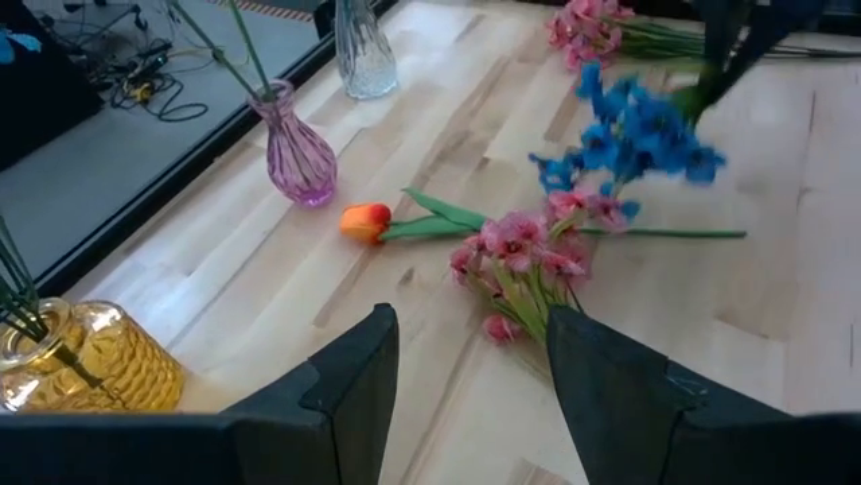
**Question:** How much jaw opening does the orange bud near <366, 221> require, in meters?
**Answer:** Best guess: 0.042 meters.

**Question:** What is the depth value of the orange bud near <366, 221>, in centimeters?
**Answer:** Somewhere near 36.4 centimeters.

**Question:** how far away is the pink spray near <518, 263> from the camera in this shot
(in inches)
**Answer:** It's roughly 11.1 inches from the lens.

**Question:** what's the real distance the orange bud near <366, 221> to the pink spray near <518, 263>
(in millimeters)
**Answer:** Estimated: 142 millimeters.

